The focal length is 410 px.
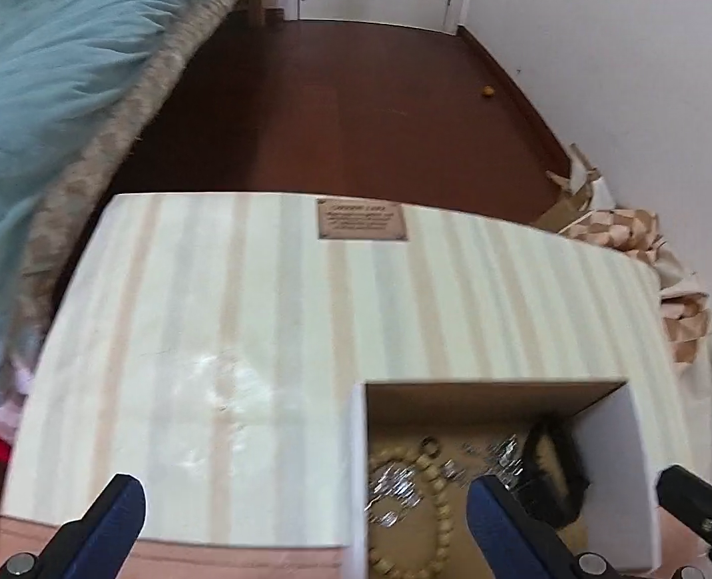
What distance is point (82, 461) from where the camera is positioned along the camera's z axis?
0.204 metres

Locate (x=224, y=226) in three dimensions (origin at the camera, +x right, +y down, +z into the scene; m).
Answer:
(-0.108, -0.055, 0.328)

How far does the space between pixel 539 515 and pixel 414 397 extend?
12.1cm

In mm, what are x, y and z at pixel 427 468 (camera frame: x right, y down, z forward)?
(46, 106, 227)

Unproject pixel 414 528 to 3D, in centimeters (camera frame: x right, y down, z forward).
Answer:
(3.9, 13.8, 21.0)

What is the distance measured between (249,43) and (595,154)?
150.2cm

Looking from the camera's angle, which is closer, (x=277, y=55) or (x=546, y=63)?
(x=546, y=63)

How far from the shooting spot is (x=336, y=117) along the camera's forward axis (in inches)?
49.28

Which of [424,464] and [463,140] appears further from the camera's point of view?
[463,140]

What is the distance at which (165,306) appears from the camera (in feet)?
0.914

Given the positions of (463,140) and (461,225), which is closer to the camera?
(461,225)

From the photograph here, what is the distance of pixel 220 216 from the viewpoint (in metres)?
0.335

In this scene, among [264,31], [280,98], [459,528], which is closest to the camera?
[459,528]

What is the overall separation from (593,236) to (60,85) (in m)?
0.837

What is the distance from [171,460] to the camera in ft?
0.710

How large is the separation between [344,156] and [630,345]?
0.956 meters

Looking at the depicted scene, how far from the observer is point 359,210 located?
35.4 cm

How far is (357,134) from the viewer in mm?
1205

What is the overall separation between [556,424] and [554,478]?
1.45 inches

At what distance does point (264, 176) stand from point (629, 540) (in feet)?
3.472

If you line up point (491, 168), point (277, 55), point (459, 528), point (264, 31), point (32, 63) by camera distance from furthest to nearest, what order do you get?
point (264, 31)
point (277, 55)
point (491, 168)
point (32, 63)
point (459, 528)

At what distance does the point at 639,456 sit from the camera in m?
0.186

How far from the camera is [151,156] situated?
41.83 inches
